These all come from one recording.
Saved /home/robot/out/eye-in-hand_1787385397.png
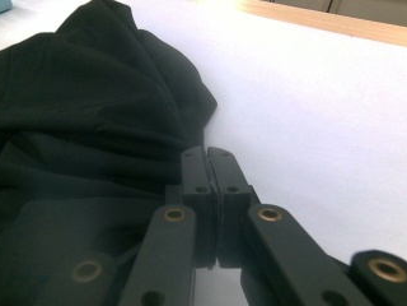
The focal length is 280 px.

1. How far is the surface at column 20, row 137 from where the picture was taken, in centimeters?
Close to 17.0 centimetres.
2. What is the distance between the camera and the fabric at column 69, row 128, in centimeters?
Roughly 16.4 centimetres from the viewpoint.
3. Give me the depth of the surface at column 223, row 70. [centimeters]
I'd estimate 26.9 centimetres.
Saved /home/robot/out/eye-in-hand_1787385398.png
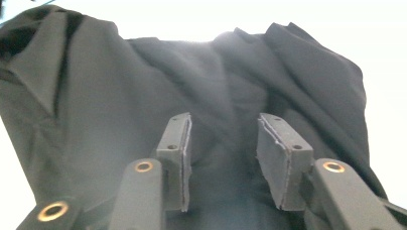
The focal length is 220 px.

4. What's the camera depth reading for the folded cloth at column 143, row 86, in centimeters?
I'd say 18.6 centimetres.
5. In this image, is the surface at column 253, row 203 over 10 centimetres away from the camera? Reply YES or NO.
YES.
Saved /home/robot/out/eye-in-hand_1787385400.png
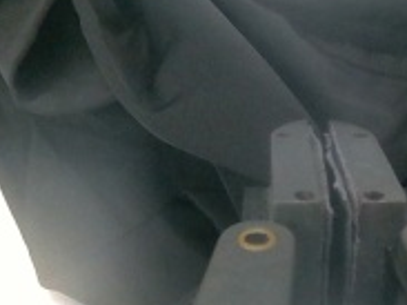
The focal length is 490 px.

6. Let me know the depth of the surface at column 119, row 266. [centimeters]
18.0 centimetres or so.
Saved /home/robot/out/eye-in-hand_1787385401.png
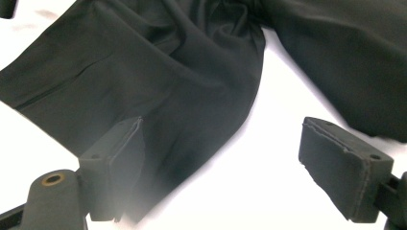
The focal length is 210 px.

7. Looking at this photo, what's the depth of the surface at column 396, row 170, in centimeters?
Approximately 12.4 centimetres.
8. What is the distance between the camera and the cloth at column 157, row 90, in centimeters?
About 15.3 centimetres from the camera.
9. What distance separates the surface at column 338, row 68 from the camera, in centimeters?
Its depth is about 15.2 centimetres.
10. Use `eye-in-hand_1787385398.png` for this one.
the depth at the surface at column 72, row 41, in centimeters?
The surface at column 72, row 41 sits about 21.3 centimetres away.
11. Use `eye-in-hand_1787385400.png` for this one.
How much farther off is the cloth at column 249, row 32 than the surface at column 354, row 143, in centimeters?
Approximately 9.1 centimetres.
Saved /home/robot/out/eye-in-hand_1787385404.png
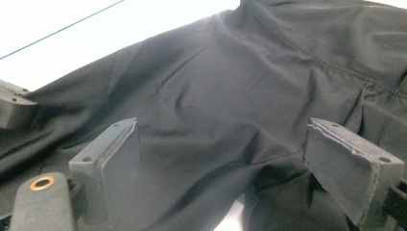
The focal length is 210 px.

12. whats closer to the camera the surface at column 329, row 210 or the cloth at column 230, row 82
the surface at column 329, row 210
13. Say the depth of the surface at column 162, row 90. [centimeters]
About 20.0 centimetres.
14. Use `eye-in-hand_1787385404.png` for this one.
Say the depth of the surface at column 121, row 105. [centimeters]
18.9 centimetres.
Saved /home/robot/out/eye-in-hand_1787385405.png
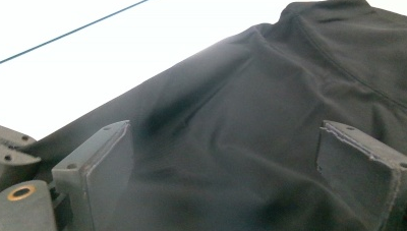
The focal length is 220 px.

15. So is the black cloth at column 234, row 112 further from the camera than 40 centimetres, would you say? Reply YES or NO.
NO.
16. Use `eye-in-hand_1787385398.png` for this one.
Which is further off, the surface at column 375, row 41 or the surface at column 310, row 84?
The surface at column 375, row 41 sits farther back.
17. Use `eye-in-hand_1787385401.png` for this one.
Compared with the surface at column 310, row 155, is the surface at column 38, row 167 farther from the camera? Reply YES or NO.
YES.
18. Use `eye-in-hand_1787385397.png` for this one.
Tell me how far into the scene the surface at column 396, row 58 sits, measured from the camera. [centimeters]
Close to 28.1 centimetres.
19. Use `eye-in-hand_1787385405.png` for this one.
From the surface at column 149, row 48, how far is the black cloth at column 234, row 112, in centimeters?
Just about 12.2 centimetres.
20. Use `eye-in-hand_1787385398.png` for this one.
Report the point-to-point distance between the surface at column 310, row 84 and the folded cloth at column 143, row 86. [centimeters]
approx 13.5 centimetres
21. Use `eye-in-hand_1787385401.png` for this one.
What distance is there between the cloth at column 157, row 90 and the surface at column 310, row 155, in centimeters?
Somewhere around 10.9 centimetres.
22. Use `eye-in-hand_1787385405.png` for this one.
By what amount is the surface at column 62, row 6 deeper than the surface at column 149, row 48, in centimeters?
6.3 centimetres more distance.
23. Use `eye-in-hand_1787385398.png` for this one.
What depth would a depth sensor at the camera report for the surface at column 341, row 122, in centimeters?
I'd say 15.2 centimetres.
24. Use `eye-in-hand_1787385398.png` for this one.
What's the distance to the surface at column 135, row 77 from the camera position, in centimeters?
It's 19.0 centimetres away.
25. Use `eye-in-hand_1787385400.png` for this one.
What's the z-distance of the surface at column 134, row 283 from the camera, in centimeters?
Maybe 17.4 centimetres.
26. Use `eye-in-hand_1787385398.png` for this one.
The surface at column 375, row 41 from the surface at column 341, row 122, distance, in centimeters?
Close to 12.7 centimetres.
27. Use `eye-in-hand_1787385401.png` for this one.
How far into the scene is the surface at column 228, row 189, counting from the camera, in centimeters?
Approximately 12.0 centimetres.
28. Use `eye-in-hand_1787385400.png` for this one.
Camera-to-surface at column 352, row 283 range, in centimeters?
It's about 8.1 centimetres away.
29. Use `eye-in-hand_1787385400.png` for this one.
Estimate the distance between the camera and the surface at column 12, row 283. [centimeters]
Close to 18.9 centimetres.
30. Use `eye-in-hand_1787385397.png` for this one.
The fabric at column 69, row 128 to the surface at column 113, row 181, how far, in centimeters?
I'd say 4.3 centimetres.
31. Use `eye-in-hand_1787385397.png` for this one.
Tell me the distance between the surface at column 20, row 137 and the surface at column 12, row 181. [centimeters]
2.9 centimetres or so.
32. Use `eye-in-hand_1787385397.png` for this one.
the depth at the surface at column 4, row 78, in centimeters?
Somewhere near 18.8 centimetres.
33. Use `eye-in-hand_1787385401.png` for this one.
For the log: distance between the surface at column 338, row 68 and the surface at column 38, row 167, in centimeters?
I get 21.5 centimetres.
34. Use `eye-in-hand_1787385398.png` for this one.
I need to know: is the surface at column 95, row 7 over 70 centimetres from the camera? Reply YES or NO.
NO.
